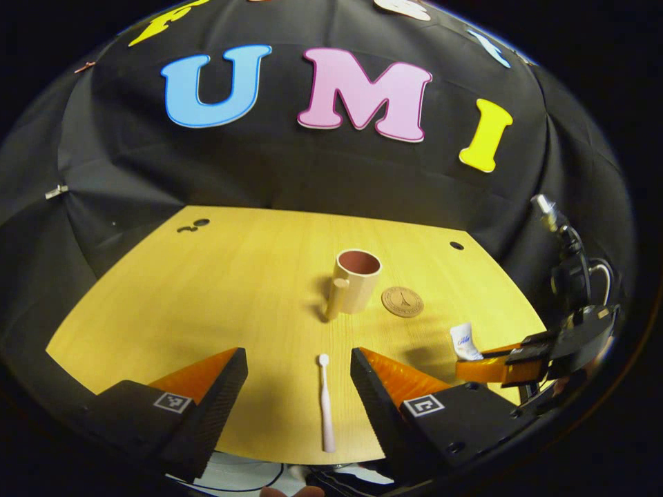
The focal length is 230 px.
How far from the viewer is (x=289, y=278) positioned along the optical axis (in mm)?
438

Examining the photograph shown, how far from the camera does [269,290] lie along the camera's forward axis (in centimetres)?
39.9

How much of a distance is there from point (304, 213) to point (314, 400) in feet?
2.003

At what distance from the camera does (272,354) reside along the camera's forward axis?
0.922 ft

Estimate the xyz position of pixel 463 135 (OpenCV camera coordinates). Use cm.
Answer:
(43.4, -40.2, 52.2)

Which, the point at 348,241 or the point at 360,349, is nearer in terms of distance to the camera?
the point at 360,349

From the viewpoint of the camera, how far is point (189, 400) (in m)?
0.058

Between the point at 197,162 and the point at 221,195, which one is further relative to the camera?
the point at 221,195

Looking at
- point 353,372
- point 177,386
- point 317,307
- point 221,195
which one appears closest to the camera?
point 177,386

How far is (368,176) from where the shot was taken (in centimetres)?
63.3

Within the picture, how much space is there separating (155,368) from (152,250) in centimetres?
36.5

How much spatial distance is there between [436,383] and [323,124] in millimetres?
630

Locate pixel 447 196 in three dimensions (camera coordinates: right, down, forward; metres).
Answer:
(0.408, -0.204, 0.674)

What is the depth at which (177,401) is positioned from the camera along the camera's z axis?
2.11 inches

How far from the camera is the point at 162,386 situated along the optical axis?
65 mm

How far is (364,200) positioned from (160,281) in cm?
62.4

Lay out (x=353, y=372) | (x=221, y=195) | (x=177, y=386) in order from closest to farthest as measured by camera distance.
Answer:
1. (x=177, y=386)
2. (x=353, y=372)
3. (x=221, y=195)

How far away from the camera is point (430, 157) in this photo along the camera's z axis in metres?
0.586

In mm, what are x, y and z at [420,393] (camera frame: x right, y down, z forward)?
(47, 80, 80)

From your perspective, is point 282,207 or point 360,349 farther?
point 282,207

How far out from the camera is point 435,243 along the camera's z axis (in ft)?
2.195

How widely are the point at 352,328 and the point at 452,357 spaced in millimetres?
195

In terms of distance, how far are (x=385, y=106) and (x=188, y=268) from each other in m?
0.682
